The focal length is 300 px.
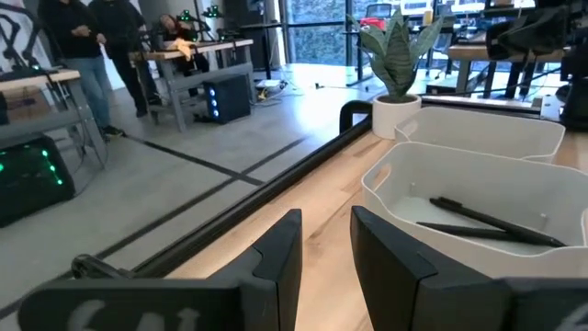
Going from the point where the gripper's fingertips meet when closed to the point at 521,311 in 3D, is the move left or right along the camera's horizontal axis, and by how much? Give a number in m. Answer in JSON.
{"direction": "right", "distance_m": 0.017}

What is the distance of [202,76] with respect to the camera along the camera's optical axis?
328.1 centimetres

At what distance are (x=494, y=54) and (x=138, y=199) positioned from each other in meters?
2.169

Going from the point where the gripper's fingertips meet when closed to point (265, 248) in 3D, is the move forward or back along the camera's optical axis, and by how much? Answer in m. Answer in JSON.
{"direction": "back", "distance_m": 0.037}

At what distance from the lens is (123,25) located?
306.7 cm

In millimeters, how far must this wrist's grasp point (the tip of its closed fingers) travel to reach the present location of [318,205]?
313

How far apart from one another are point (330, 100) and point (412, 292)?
13.161 feet

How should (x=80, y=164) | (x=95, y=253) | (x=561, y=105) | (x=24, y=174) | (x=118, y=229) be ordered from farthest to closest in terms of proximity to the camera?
(x=80, y=164) > (x=24, y=174) > (x=118, y=229) > (x=95, y=253) > (x=561, y=105)

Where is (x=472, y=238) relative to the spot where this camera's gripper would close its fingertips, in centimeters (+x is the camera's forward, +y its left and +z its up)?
(22.0, -18.6, -5.9)

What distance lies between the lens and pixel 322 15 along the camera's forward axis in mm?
4737

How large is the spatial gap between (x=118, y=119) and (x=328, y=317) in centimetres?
439.0

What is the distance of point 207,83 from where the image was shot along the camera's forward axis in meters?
3.279

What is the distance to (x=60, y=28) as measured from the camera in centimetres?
256.0

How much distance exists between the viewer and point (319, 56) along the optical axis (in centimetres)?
507.7

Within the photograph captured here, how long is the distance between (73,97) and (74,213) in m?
0.867

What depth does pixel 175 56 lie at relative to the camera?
2.943 metres

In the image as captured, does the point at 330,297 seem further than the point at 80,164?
No

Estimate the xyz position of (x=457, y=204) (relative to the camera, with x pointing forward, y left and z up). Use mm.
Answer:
(367, -199, -45)

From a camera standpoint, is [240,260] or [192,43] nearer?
[240,260]

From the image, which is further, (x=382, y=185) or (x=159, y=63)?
(x=159, y=63)

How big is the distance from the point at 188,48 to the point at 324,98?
71.99 inches

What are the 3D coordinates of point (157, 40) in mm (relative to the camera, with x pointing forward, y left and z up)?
(3148, 1486, 1360)

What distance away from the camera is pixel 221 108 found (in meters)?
3.372

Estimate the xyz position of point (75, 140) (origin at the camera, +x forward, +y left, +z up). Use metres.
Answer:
(2.508, 1.882, 0.241)

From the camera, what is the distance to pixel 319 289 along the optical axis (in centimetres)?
29.2

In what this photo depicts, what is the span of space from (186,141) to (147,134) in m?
0.587

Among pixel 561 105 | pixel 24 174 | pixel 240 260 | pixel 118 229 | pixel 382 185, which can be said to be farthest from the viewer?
pixel 24 174
